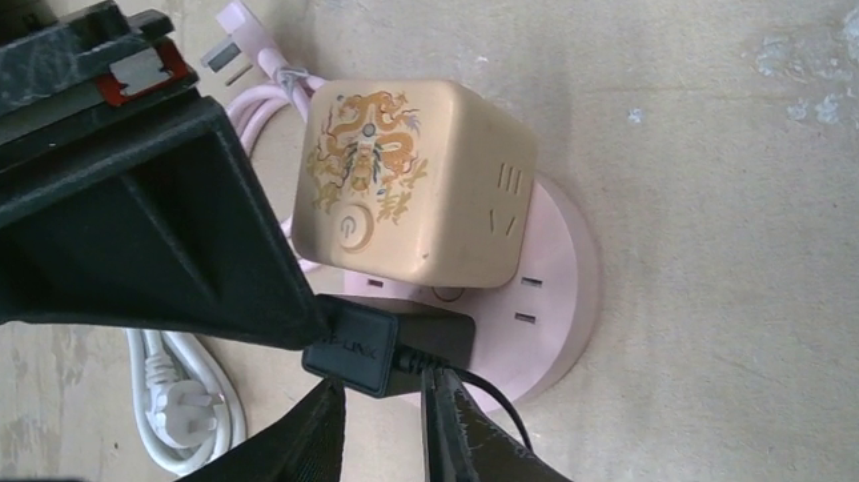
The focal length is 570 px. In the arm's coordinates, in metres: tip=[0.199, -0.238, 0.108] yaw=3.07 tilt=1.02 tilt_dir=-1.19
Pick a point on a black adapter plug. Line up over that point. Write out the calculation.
Black adapter plug: pixel (392, 336)
Going straight down, the gripper lands at: (510, 361)
Error right in the picture ≈ -0.010 m
Error up in the picture ≈ 0.011 m
Picture right, in the arm's axes = (cos(yaw), sin(yaw)) = (cos(3.07), sin(3.07)) = (-0.997, 0.072)
Picture up, in the arm's axes = (-sin(yaw), cos(yaw)) = (-0.072, -0.997)
Move = error right · picture right + error up · picture up = -0.010 · (-0.997, 0.072) + 0.011 · (-0.072, -0.997) = (0.009, -0.012) m
Target = tip + move = (0.199, -0.238) + (0.009, -0.012) = (0.208, -0.250) m
Distance to move = √(0.009² + (-0.012)²) = 0.015 m
Already lined up (within 0.02 m)? 0.015 < 0.02, so yes
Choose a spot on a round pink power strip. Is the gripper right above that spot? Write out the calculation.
Round pink power strip: pixel (533, 314)
Going straight down, the gripper lands at: (510, 361)
Error right in the picture ≈ 0.009 m
Error up in the picture ≈ 0.017 m
Picture right, in the arm's axes = (cos(yaw), sin(yaw)) = (cos(3.07), sin(3.07)) = (-0.997, 0.072)
Picture up, in the arm's axes = (-sin(yaw), cos(yaw)) = (-0.072, -0.997)
Move = error right · picture right + error up · picture up = 0.009 · (-0.997, 0.072) + 0.017 · (-0.072, -0.997) = (-0.010, -0.016) m
Target = tip + move = (0.199, -0.238) + (-0.010, -0.016) = (0.189, -0.254) m
Distance to move = √((-0.010)² + (-0.016)²) = 0.019 m
Lined up (within 0.02 m)? 0.019 < 0.02, so yes
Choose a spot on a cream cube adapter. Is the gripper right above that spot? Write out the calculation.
Cream cube adapter: pixel (420, 156)
Going straight down, the gripper lands at: (510, 361)
Error right in the picture ≈ 0.004 m
Error up in the picture ≈ 0.059 m
Picture right, in the arm's axes = (cos(yaw), sin(yaw)) = (cos(3.07), sin(3.07)) = (-0.997, 0.072)
Picture up, in the arm's axes = (-sin(yaw), cos(yaw)) = (-0.072, -0.997)
Move = error right · picture right + error up · picture up = 0.004 · (-0.997, 0.072) + 0.059 · (-0.072, -0.997) = (-0.008, -0.059) m
Target = tip + move = (0.199, -0.238) + (-0.008, -0.059) = (0.191, -0.297) m
Distance to move = √((-0.008)² + (-0.059)²) = 0.060 m
Lined up (within 0.02 m)? 0.060 ≥ 0.02, so no
